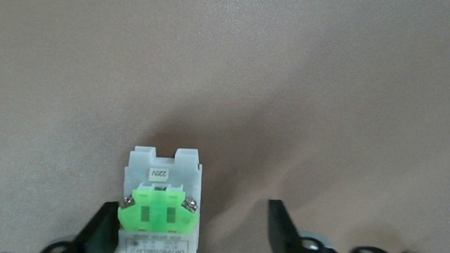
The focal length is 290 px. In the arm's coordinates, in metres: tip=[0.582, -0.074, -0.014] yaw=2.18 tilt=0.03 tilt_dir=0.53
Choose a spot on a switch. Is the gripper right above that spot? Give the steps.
Switch: pixel (158, 213)
Going straight down, the gripper lands at: (194, 210)
Offset right in the picture ≈ -0.014 m
Offset up in the picture ≈ 0.015 m
Picture right, in the arm's axes = (cos(yaw), sin(yaw)) = (cos(2.18), sin(2.18)) = (-0.572, 0.820)
Picture up, in the arm's axes = (-sin(yaw), cos(yaw)) = (-0.820, -0.572)
Move = offset right * picture right + offset up * picture up = -0.014 * (-0.572, 0.820) + 0.015 * (-0.820, -0.572) = (-0.004, -0.020) m
Target = tip + move = (0.582, -0.074) + (-0.004, -0.020) = (0.578, -0.094) m
Distance to move = sqrt((-0.004)^2 + (-0.020)^2) = 0.02040 m
Lined up (within 0.02 m)? 0.02040 >= 0.02, so no
